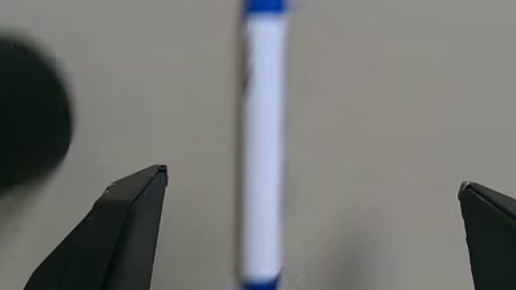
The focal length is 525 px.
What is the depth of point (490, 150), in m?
0.179
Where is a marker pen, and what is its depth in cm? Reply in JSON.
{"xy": [265, 104], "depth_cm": 18.3}
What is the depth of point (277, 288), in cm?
21.0
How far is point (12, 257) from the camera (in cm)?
23.9
